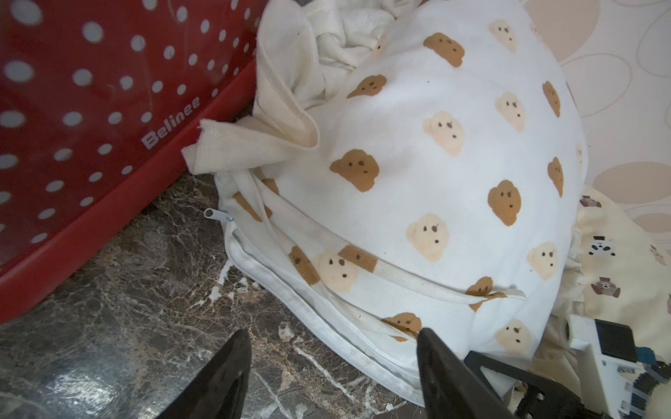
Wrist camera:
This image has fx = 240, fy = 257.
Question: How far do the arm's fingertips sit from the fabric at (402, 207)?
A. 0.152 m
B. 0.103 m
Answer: B.

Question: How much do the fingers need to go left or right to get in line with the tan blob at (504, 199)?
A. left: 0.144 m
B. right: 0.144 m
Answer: B.

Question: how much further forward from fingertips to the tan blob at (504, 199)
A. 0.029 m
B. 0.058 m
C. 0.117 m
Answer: C.

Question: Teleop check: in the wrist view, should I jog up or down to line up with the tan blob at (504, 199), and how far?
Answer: Up: 0.005 m.

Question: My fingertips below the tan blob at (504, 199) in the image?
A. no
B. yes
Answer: B.

